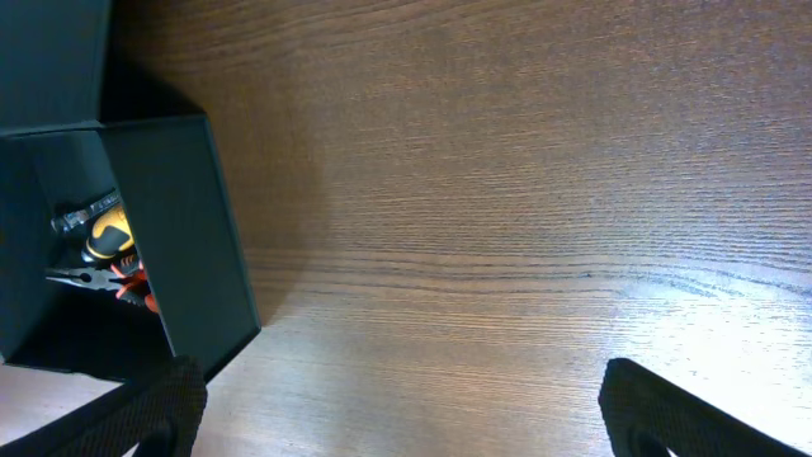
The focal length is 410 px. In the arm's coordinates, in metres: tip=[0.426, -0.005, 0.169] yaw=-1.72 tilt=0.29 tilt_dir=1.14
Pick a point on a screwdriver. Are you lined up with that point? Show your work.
Screwdriver: pixel (111, 241)
Going straight down, the gripper lands at: (482, 189)
Gap right in the picture ≈ -0.285 m
Gap up in the picture ≈ -0.057 m
Picture right, in the arm's axes = (cos(yaw), sin(yaw)) = (cos(-1.72), sin(-1.72)) = (-0.149, -0.989)
Picture up, in the arm's axes = (-sin(yaw), cos(yaw)) = (0.989, -0.149)
Move = gap right × picture right + gap up × picture up = -0.285 × (-0.149, -0.989) + (-0.057) × (0.989, -0.149) = (-0.014, 0.290) m
New position = tip + move = (0.426, -0.005) + (-0.014, 0.290) = (0.412, 0.285) m
Distance to move = √((-0.014)² + 0.290²) = 0.290 m
Lined up (within 0.02 m)? 0.290 ≥ 0.02, so no
